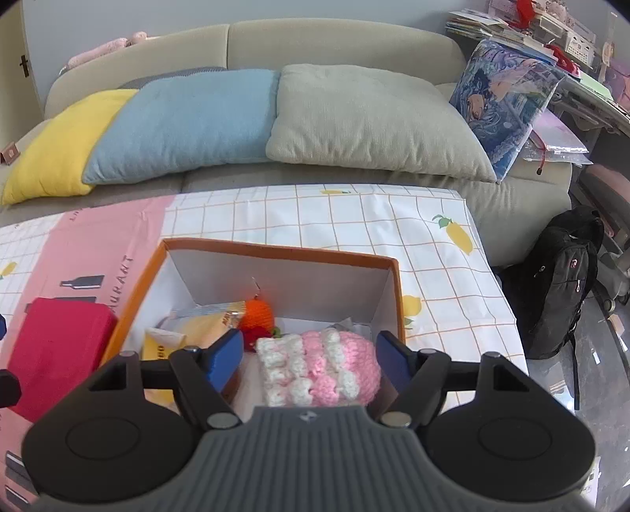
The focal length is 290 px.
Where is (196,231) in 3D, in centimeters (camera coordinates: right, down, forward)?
(-17.1, -5.0, 41.8)

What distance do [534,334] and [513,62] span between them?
0.68 meters

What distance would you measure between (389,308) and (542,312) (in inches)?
23.45

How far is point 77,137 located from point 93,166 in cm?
14.9

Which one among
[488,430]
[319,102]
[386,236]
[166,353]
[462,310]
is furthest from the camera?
[319,102]

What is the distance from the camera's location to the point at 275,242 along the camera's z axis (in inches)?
16.10

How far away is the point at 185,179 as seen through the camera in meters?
0.56

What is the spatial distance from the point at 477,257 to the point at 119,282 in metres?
0.54

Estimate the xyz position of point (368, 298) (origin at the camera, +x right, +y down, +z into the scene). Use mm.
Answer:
(56, 33, 281)

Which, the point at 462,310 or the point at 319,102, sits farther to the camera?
the point at 319,102

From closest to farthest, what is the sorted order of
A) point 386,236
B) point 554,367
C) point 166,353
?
point 166,353, point 386,236, point 554,367

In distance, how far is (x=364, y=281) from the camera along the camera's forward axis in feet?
0.86

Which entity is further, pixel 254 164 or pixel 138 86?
pixel 138 86

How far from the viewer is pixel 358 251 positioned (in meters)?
0.39

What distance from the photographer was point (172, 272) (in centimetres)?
26.7

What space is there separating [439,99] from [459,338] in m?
0.56

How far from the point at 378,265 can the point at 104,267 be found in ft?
1.29

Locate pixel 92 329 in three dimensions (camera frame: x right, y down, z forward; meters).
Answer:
(-0.172, 0.051, 0.182)

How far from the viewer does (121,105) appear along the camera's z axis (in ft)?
1.94

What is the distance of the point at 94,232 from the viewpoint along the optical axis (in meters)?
0.42

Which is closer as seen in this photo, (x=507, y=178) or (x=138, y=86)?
(x=507, y=178)

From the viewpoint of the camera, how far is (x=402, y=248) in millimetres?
403

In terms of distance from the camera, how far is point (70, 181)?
0.46 metres
